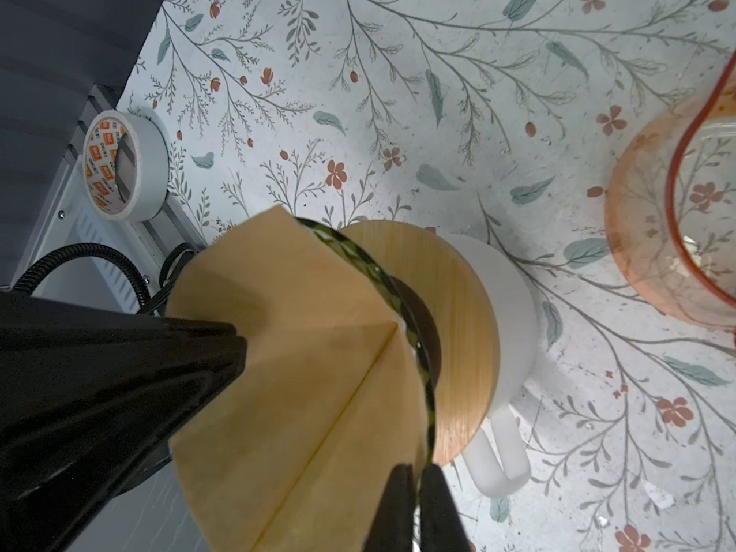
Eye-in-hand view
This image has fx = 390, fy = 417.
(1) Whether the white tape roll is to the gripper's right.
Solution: No.
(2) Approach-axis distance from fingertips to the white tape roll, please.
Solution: 32.7 centimetres.
